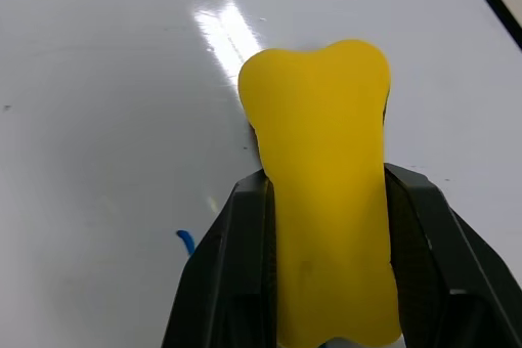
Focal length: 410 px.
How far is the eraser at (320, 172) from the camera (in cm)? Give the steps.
True size ≈ 6.5 cm
Edge pixels: (312, 52), (331, 338)
Apparent size = √((331 - 312)² + (338 - 52)²) = 287 px
Depth = focal length × true size / apparent size = 410 × 6.5 / 287 = 9.3 cm
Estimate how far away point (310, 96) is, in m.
0.095
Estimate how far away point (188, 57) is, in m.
0.123
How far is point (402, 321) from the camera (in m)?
0.082
